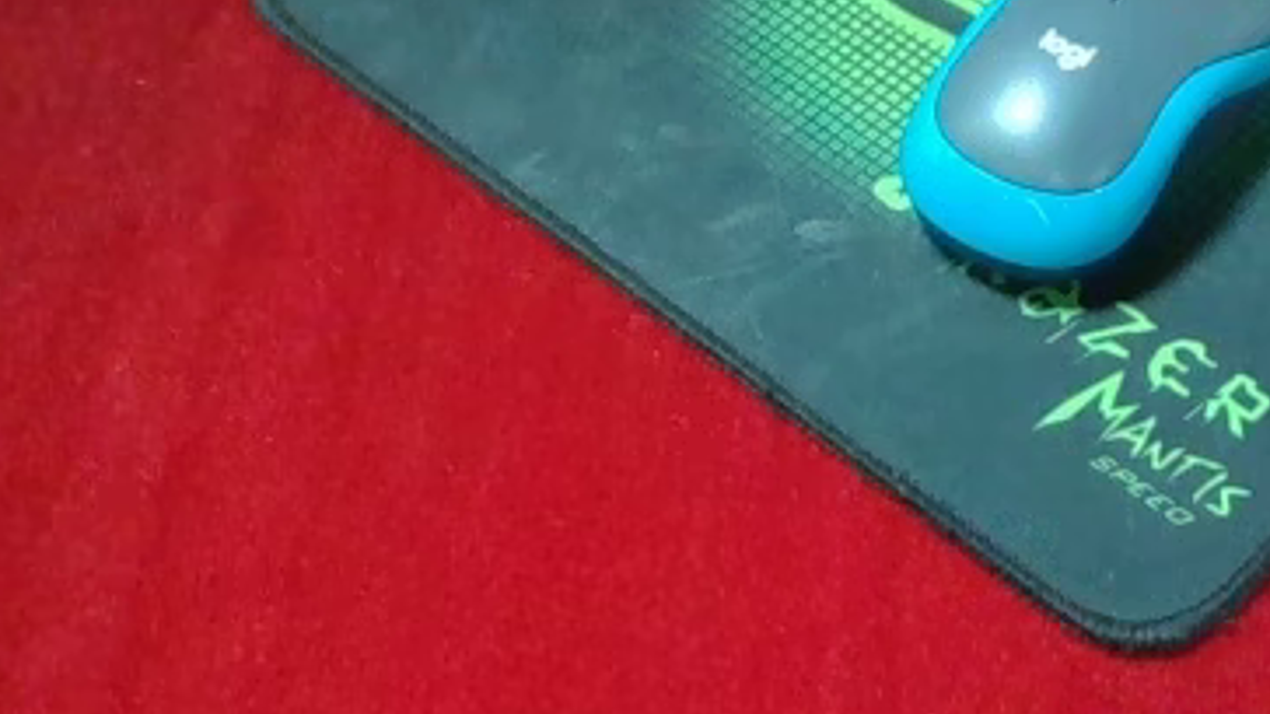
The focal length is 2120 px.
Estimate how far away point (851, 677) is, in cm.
39.9
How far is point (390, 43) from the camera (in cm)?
48.6
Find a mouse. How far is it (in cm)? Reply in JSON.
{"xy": [1047, 138], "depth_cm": 42.0}
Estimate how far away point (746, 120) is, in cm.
46.8
